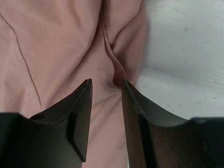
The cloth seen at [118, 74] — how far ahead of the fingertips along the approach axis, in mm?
16 millimetres.
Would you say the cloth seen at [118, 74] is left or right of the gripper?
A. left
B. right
B
